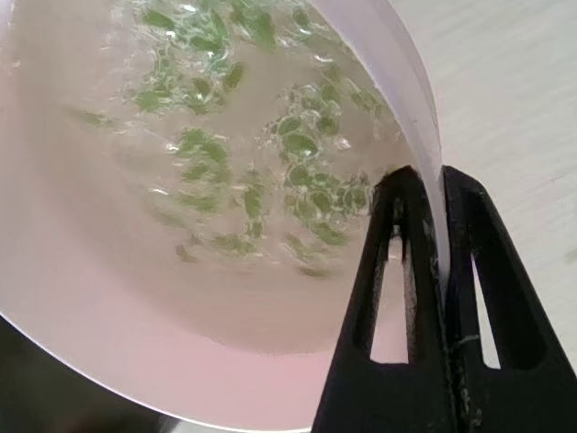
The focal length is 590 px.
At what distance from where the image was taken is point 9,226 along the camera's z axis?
7.93 inches

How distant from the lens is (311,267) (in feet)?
0.66

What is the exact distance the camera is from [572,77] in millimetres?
251

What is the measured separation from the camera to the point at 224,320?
0.693ft

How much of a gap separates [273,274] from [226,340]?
0.092 feet

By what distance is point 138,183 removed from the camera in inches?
8.38

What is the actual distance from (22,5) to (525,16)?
19.5cm

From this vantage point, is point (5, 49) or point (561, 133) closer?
point (5, 49)

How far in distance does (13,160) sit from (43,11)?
49 mm

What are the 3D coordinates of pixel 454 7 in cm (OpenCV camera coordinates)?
(7.6, -9.6, 26.2)

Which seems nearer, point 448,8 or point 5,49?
point 5,49

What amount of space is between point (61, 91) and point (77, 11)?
28 millimetres

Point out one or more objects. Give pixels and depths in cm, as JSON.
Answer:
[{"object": "bowl", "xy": [62, 183], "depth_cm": 21.1}]

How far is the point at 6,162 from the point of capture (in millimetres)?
200

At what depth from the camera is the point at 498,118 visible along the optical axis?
275 millimetres

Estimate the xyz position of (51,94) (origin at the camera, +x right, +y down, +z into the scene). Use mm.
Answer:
(-73, -39, 199)

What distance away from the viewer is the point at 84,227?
8.46 inches
